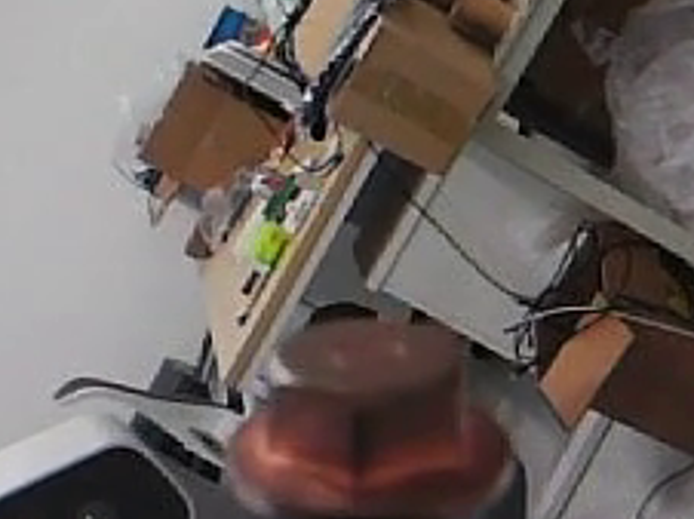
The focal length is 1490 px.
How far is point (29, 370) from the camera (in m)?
3.663
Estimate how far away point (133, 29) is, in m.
3.661
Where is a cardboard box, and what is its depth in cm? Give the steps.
Location: (422, 81)
Opposite edges: (382, 146), (453, 28)
Apparent span = sqrt((453 - 382)^2 + (146 - 28)^2) = 138 px
Physical span: about 21.3 cm
Depth = focal length * physical span / apparent span = 1490 * 21.3 / 138 = 230.0 cm
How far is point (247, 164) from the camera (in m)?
3.455
